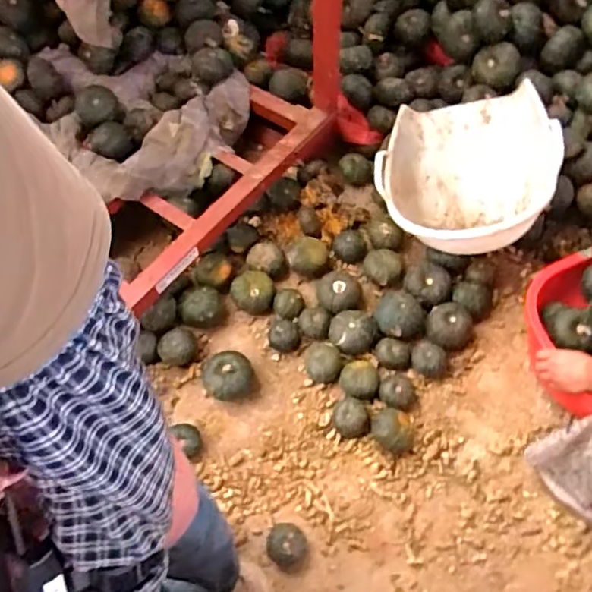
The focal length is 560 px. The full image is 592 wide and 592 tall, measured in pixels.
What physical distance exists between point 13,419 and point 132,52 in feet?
5.065

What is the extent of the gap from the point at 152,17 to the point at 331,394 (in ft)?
3.754

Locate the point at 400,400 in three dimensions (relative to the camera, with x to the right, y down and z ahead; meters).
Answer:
(0.231, 0.231, 1.251)

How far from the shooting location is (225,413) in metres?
1.267

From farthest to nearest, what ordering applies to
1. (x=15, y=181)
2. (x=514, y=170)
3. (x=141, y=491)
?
(x=514, y=170)
(x=141, y=491)
(x=15, y=181)

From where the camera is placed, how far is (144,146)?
4.689 ft

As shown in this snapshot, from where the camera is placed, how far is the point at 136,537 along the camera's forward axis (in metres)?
0.364

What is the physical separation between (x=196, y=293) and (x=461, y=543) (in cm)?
78.0

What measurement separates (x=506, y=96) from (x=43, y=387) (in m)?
1.321

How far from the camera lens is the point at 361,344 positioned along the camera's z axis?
1292mm

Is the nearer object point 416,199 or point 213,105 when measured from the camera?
point 416,199

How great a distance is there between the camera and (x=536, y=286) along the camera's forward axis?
4.083 feet

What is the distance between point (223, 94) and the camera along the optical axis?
5.028ft

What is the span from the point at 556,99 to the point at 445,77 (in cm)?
27.8

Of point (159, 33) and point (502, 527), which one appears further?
point (159, 33)

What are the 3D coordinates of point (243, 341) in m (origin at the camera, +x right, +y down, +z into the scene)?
(-0.127, 0.109, 1.362)

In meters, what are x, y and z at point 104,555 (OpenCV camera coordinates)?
(-0.123, 0.167, 0.363)

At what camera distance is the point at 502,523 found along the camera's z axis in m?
1.118

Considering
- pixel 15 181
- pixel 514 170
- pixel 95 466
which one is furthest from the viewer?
pixel 514 170

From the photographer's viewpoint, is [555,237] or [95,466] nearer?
[95,466]

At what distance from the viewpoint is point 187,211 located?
4.681 feet

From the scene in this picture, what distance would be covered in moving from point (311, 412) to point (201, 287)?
0.398m

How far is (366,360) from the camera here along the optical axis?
1.284m
